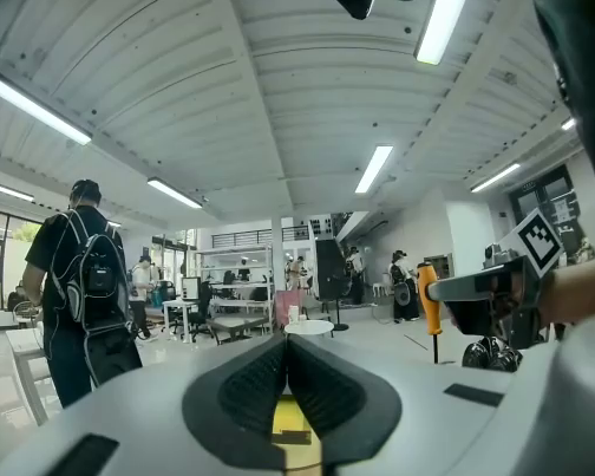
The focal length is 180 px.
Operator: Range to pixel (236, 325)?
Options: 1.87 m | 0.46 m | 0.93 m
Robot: 1.87 m
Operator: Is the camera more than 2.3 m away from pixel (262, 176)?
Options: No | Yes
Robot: Yes
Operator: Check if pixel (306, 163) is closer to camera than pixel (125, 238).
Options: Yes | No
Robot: Yes
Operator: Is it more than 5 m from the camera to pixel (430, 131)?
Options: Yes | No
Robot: No
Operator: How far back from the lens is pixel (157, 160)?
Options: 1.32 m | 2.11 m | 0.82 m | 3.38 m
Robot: 2.11 m
